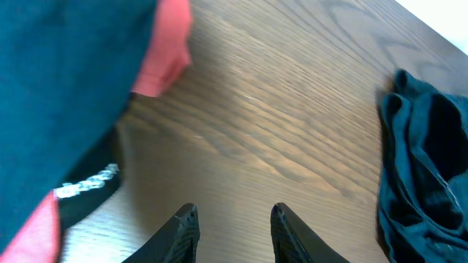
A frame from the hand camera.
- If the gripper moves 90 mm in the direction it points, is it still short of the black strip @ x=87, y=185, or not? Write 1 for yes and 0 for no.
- 0
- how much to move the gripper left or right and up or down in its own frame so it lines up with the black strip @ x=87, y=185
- 100 mm left, then 31 mm down
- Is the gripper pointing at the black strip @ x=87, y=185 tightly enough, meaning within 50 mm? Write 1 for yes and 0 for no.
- 0
